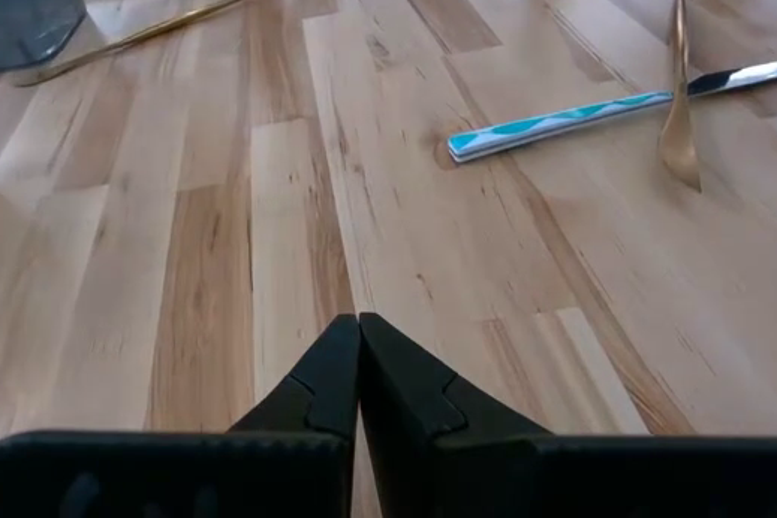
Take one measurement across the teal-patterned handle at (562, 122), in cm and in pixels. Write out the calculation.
Real size: about 12.2 cm
Edge pixels: (450, 150), (671, 95)
Apparent size = sqrt((671 - 450)^2 + (150 - 95)^2) = 228 px
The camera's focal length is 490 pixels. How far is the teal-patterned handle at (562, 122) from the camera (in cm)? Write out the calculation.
Distance from the camera = focal length * real size / apparent size = 490 * 12.2 / 228 = 26.2 cm
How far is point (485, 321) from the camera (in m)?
0.187
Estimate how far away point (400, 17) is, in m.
0.366
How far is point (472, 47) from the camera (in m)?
0.321
